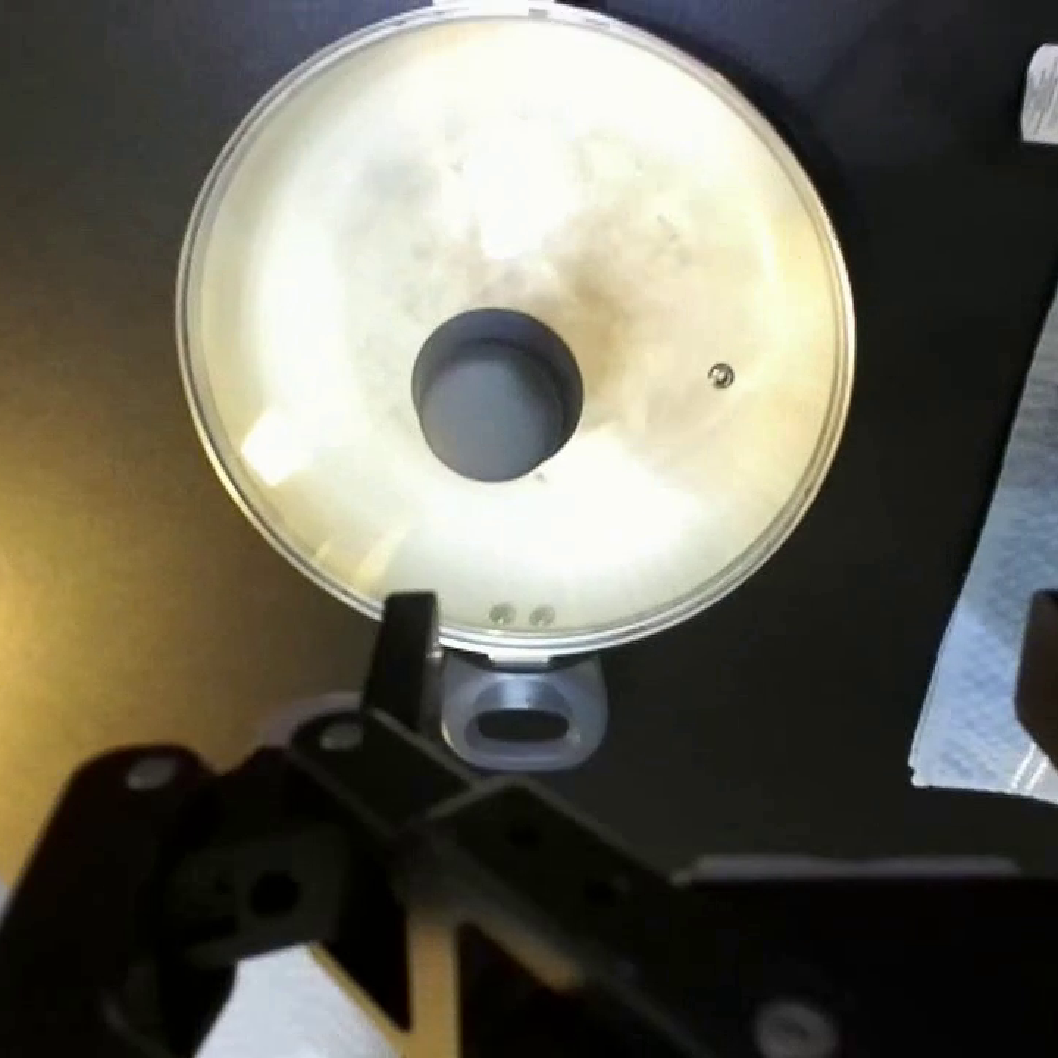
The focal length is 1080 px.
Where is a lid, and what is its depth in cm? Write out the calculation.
Position in the image: (517, 318)
Edge pixels: (200, 200), (832, 453)
Span in the image = sqrt((832 - 200)^2 + (453 - 200)^2) = 681 px
Real span: about 26.4 cm
Depth = focal length * real span / span in the image = 1080 * 26.4 / 681 = 41.9 cm
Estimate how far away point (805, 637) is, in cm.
54.4
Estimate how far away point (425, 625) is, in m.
0.145
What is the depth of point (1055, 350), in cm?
45.9
